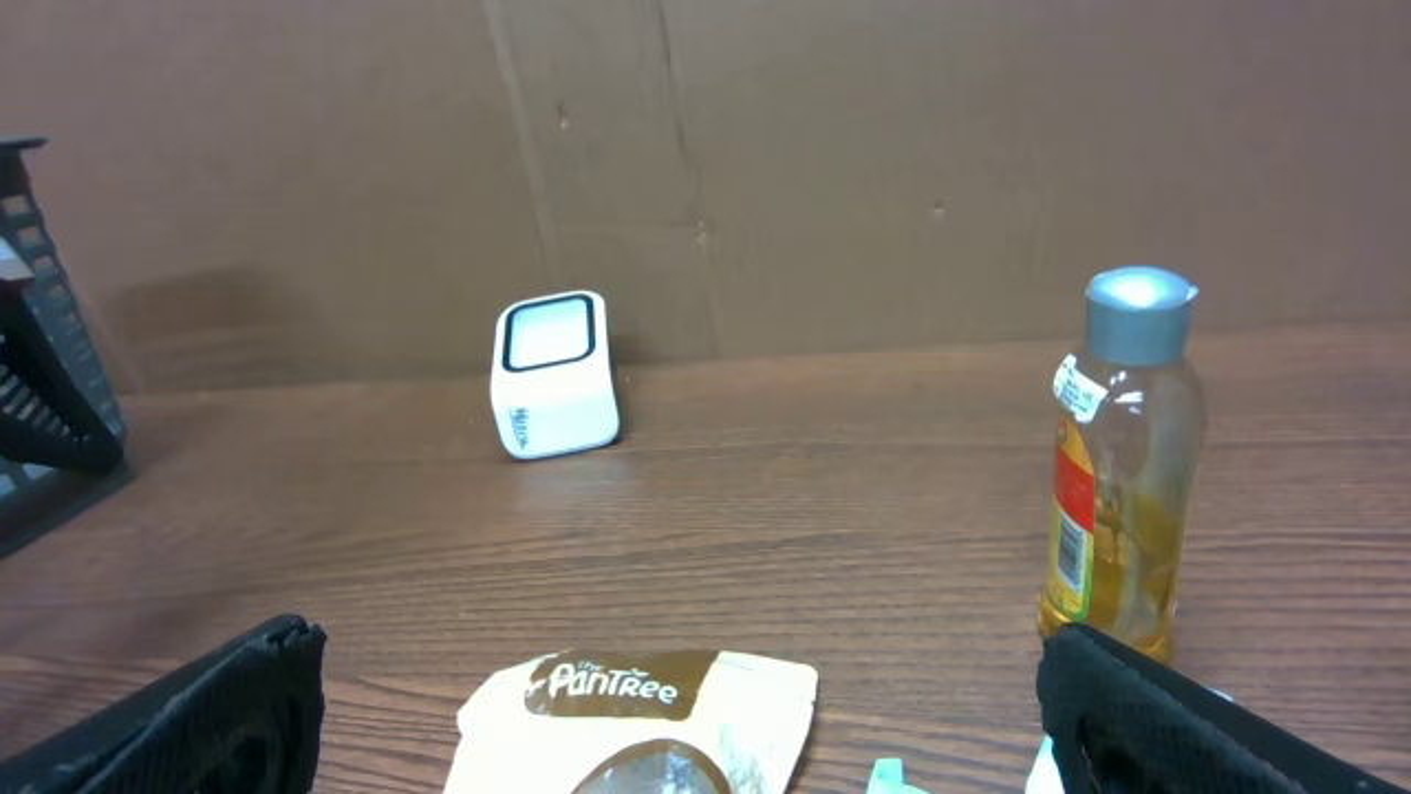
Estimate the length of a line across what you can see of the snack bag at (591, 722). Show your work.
Real size: about 14.3 cm
Opposite edges: (459, 722), (810, 722)
Size in pixels = 810 - 459 = 351 px
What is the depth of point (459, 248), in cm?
67.0
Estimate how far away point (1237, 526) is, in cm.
35.7
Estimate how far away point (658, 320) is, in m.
0.65
